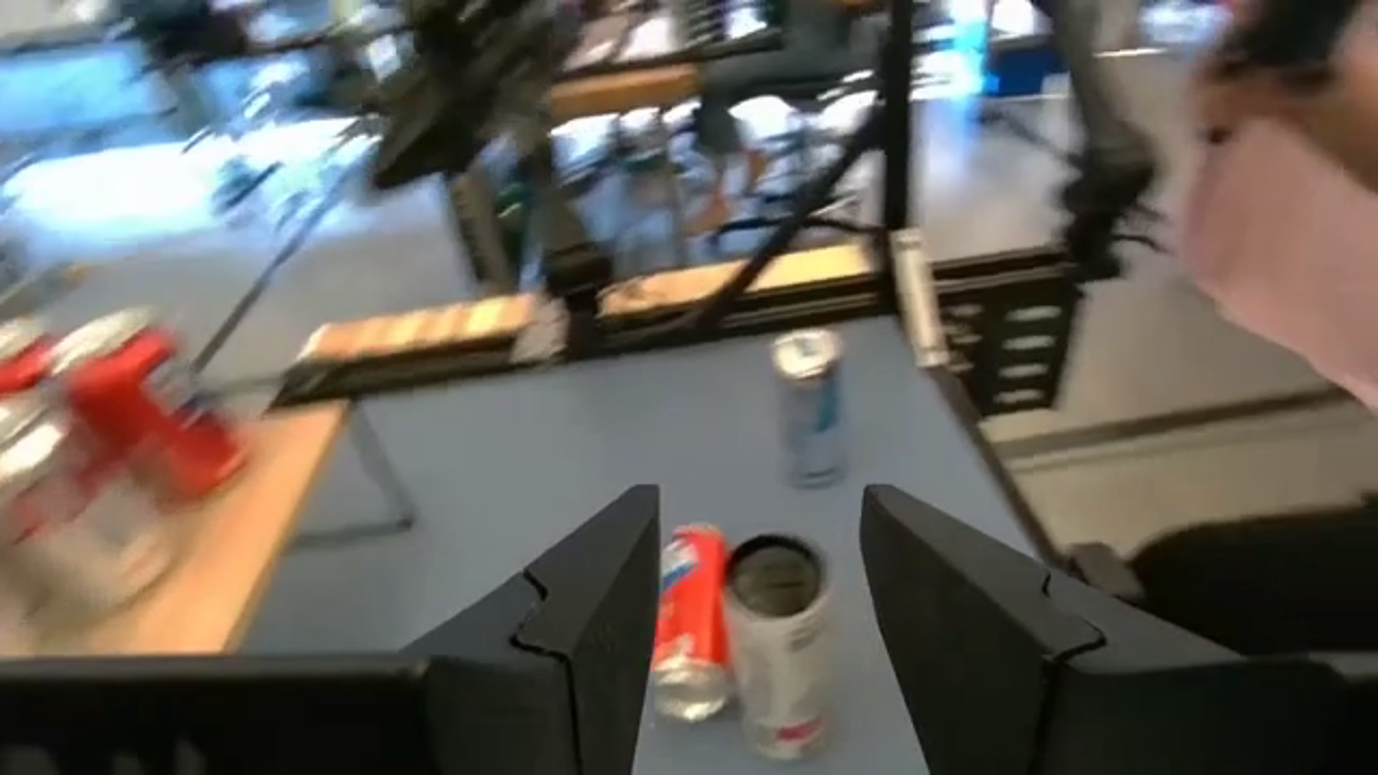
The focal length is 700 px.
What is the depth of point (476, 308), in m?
0.89
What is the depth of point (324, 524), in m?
0.64
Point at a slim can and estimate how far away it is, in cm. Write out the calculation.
Pixel: (778, 573)
Edges: (730, 646), (827, 646)
Size in the image = 827 - 730 = 97 px
Actual size: about 5.0 cm
Depth = focal length * actual size / size in the image = 700 * 5.0 / 97 = 36.1 cm
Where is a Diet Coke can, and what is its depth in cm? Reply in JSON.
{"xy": [89, 547], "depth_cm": 38.9}
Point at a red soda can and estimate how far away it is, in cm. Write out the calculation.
Pixel: (692, 674)
Edges: (691, 526), (691, 720)
Size in the image = 720 - 526 = 194 px
Actual size: about 12.6 cm
Depth = focal length * actual size / size in the image = 700 * 12.6 / 194 = 45.5 cm
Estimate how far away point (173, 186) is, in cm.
369.2
